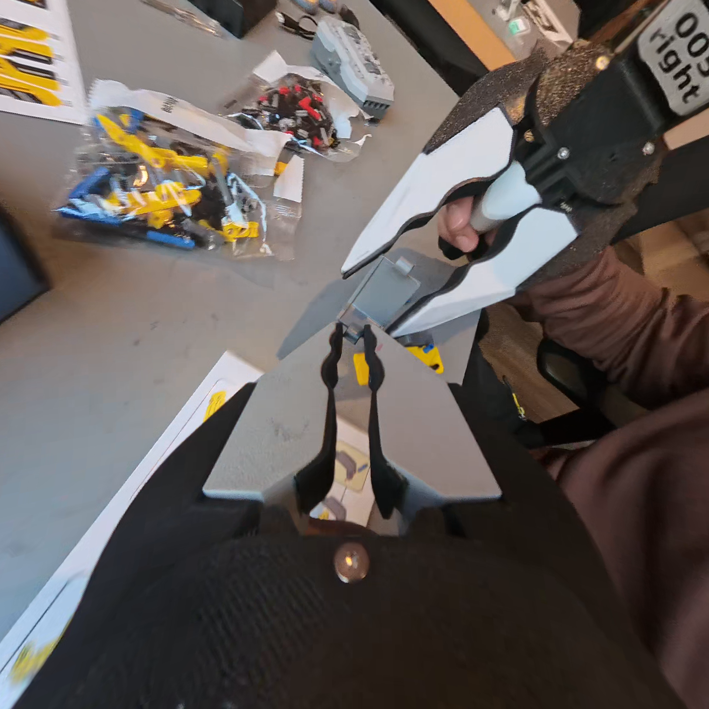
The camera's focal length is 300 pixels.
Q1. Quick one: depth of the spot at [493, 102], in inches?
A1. I'd say 5.4 inches.

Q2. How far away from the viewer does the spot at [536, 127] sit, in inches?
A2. It's 5.4 inches away.

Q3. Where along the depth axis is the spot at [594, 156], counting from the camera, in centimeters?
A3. Looks like 13.8 centimeters.

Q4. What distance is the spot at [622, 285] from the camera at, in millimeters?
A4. Around 292 millimeters.

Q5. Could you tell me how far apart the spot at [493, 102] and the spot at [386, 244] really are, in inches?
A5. Straight line: 3.2 inches.

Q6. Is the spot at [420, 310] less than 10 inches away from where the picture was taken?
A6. Yes

